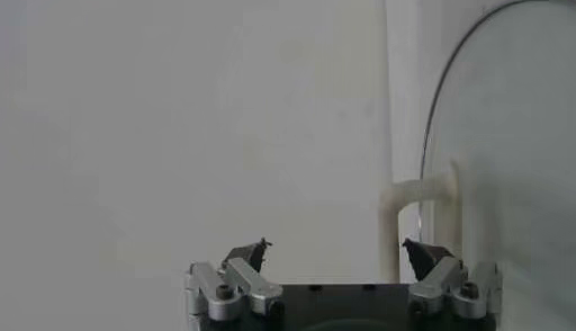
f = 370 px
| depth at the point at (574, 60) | 14 cm |
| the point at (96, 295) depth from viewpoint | 54 cm |
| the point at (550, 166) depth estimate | 16 cm |
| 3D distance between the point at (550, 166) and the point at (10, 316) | 67 cm |
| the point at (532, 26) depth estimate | 17 cm |
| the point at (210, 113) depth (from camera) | 54 cm |
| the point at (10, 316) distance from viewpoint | 54 cm |
